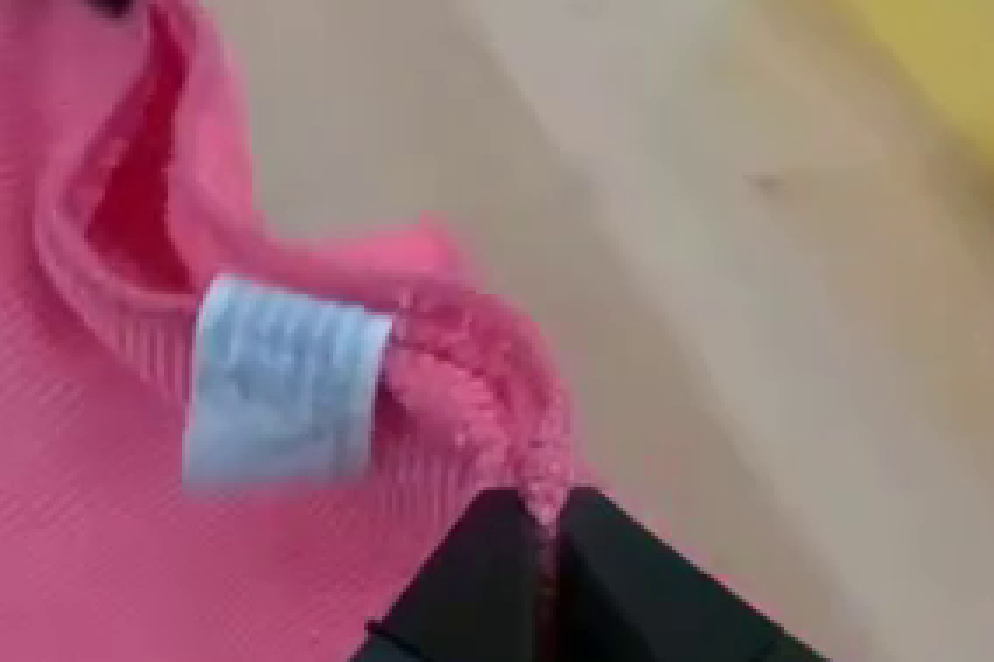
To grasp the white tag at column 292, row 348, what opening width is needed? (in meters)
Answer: 0.018 m
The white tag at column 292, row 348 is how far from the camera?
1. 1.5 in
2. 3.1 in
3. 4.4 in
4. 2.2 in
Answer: 3
